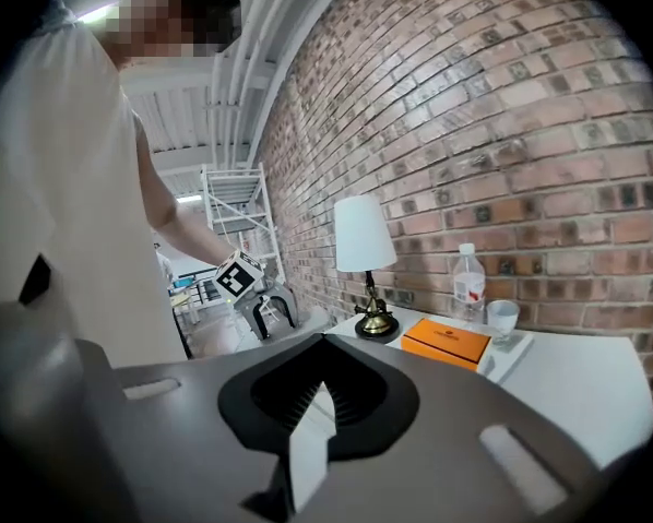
How far into the scene is the lamp at pixel (365,233), counting from the camera?
Estimated at 230 millimeters.
I'm trying to figure out if point (478,234) or point (254,110) is closer to the camera. Which?
Point (478,234) is in front.
Now find how far the lamp at pixel (365,233) is from point (376,321).
Estimated: 157 millimeters.
does point (376,321) sit further than 340 millimeters away from the lens
no
